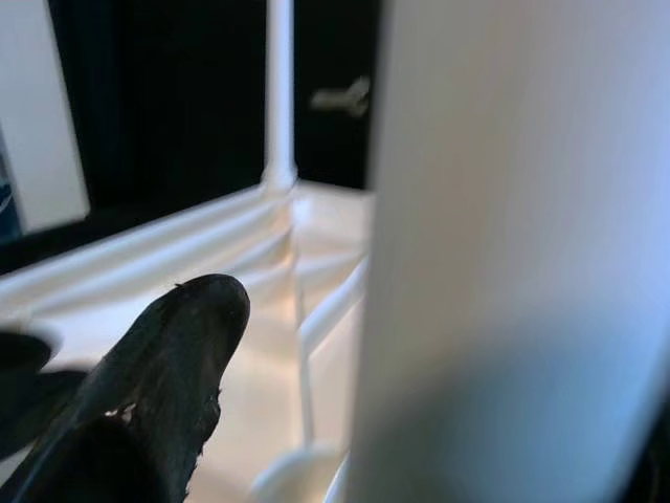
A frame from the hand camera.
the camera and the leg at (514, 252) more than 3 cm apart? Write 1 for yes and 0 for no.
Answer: 1
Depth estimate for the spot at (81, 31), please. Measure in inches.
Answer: 31.2 in
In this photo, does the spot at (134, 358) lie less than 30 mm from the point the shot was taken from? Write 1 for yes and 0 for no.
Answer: 0
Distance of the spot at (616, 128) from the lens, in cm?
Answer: 4.3 cm
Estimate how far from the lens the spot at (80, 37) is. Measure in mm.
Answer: 793 mm
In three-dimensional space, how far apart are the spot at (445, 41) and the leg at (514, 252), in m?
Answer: 0.025 m
